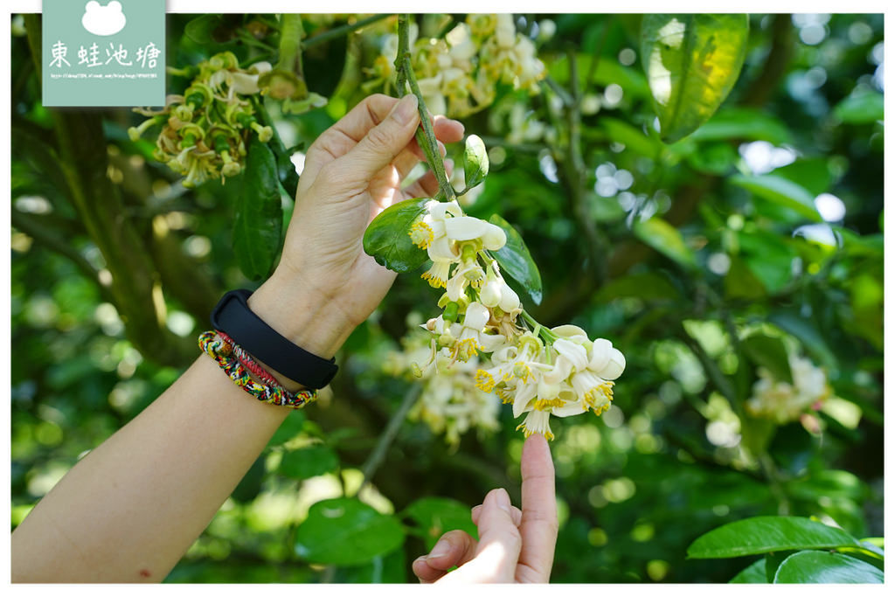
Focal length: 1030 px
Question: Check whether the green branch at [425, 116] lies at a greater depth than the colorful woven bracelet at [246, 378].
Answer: no

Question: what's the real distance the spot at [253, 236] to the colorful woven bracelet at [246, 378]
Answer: 8.6 cm

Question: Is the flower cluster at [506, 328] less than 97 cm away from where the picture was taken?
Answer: yes

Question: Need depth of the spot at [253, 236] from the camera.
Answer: 62.0 cm

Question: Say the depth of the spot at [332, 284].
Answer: 61.2 cm

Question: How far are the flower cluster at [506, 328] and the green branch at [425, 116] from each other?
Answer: 11.6 cm

